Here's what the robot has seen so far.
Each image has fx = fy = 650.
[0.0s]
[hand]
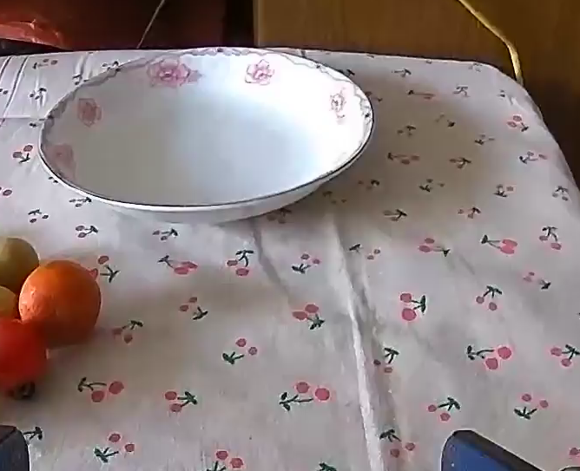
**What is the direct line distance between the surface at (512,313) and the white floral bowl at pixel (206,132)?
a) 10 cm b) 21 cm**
b

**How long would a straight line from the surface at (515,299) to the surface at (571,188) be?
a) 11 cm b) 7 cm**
a

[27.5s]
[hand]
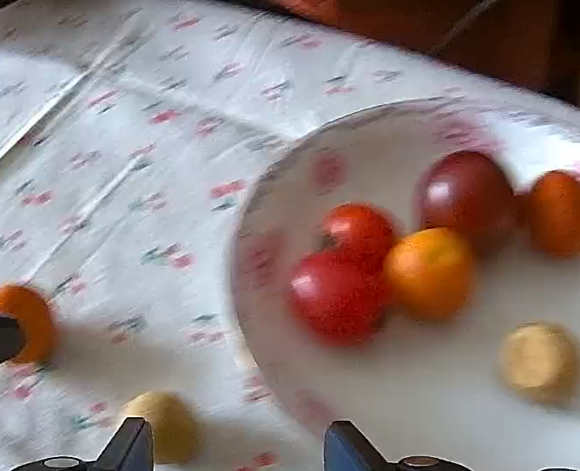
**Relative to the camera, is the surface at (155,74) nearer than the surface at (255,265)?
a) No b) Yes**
a

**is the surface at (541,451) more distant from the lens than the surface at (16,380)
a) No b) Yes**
a

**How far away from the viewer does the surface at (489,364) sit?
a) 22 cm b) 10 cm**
a

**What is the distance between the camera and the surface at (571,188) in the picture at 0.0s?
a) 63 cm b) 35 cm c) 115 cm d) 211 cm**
b

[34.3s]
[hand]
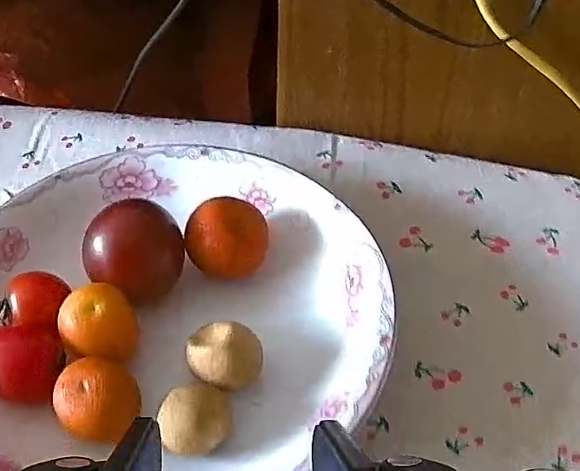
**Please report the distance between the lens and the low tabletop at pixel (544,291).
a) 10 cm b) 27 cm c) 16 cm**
b

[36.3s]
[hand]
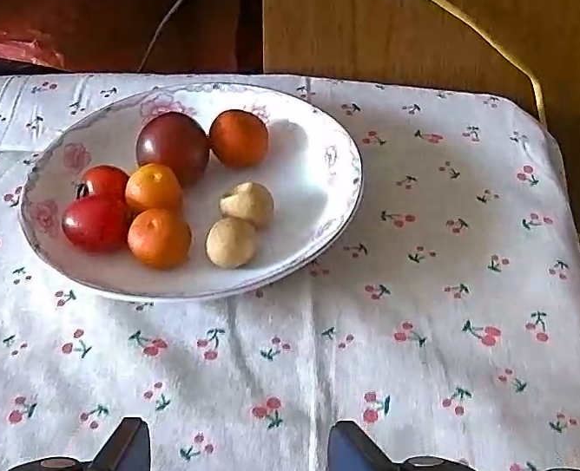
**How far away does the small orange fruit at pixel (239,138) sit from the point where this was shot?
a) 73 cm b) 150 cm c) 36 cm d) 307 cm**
c

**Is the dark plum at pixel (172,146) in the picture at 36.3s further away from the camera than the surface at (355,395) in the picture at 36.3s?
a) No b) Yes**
b

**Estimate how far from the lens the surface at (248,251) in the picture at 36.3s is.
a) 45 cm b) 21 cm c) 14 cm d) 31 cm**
d

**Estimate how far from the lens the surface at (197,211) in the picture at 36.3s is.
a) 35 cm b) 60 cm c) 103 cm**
a

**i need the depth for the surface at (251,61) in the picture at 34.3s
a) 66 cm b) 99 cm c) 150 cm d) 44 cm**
d

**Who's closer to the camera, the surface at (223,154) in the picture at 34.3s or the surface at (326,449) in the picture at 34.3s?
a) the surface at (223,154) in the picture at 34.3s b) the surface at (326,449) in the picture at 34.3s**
b

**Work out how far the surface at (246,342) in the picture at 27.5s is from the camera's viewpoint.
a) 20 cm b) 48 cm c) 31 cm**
a

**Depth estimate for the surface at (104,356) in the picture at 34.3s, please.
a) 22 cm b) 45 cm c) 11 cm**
a

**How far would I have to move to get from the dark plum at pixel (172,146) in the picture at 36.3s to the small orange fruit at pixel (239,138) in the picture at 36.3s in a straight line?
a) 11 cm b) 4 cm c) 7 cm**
b

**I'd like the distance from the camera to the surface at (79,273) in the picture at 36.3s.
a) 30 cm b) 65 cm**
a

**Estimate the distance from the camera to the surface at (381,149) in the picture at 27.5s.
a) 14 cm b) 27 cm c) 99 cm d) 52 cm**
b

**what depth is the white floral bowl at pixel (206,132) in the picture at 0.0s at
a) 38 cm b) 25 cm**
a

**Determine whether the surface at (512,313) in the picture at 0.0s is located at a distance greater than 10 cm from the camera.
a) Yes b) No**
a

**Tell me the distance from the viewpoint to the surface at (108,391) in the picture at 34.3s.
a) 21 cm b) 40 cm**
a

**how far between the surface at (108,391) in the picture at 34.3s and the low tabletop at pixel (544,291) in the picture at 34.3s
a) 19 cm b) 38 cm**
a

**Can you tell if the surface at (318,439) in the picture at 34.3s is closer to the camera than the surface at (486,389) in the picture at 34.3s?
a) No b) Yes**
b

